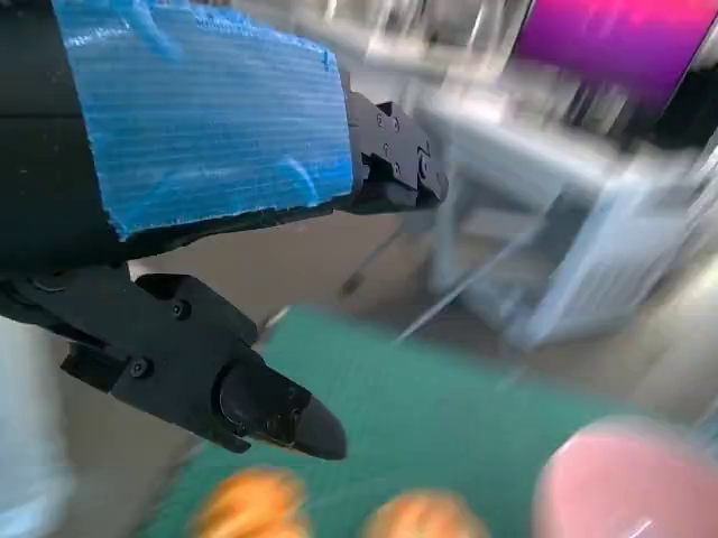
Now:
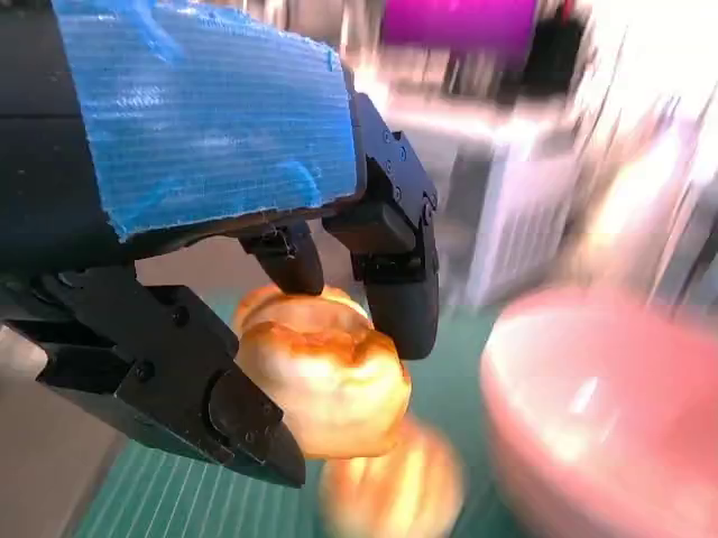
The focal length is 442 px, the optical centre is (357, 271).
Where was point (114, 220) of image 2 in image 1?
on the gripper
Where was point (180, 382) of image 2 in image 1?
on the gripper
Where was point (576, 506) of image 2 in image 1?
out of view
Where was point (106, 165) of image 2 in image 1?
on the gripper
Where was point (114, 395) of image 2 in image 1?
on the gripper
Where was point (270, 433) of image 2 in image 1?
on the gripper
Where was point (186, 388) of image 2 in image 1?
on the gripper
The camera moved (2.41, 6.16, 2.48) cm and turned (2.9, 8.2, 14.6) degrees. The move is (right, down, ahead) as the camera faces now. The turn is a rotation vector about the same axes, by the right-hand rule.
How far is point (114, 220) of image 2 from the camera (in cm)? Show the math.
Same point in image 1: it moves with the camera, so can't triangulate
Estimated depth ≈ 5.4 cm
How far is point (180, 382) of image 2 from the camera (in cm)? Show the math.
Same point in image 1: it moves with the camera, so can't triangulate
Estimated depth ≈ 8.0 cm
